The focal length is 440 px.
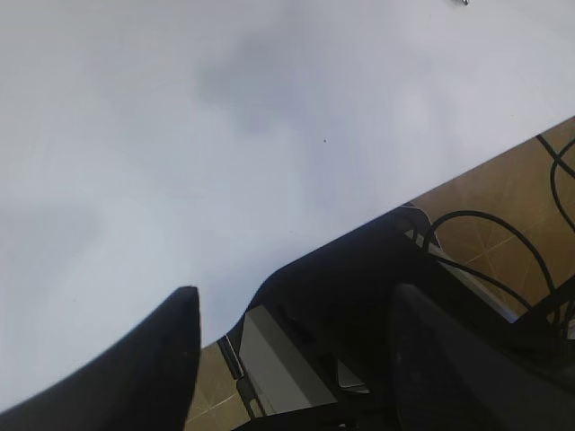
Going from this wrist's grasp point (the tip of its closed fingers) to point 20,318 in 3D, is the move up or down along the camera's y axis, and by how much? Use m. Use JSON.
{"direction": "down", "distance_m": 0.042}

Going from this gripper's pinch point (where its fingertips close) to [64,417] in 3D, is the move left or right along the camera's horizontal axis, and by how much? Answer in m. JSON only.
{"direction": "left", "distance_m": 0.034}

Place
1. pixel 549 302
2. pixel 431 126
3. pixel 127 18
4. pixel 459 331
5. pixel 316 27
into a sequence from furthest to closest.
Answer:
pixel 549 302 > pixel 431 126 > pixel 316 27 > pixel 127 18 > pixel 459 331

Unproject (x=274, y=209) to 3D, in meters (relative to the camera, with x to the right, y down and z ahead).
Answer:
(-0.009, 0.006, 0.319)

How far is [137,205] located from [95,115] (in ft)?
0.210

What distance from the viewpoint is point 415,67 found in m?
0.344

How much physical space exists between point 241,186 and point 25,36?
16.5 cm

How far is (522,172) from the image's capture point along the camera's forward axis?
4.119 feet

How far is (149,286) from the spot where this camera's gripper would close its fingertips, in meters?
0.205

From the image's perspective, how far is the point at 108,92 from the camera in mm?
292

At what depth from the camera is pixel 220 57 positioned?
309 mm

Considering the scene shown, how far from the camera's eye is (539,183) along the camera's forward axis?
1.271 meters

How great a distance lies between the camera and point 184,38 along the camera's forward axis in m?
0.303

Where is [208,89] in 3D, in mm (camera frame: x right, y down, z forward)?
(-55, -77, 307)

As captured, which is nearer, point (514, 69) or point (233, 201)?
point (233, 201)

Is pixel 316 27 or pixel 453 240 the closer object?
pixel 316 27

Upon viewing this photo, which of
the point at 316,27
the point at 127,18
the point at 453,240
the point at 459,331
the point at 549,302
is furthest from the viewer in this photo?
the point at 453,240

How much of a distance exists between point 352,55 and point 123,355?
29.5 centimetres

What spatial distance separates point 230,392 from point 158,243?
877mm

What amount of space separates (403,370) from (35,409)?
0.261ft

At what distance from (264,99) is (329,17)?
79 mm

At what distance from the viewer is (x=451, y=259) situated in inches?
47.90

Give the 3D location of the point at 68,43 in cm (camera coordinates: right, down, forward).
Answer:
(-14.0, -10.1, 28.6)

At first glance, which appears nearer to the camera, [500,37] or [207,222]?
[207,222]

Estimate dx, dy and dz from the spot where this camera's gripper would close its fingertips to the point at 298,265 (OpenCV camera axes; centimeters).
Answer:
(0.6, 1.7, 21.0)

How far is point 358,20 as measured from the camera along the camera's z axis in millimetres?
333

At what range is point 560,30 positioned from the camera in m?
0.376
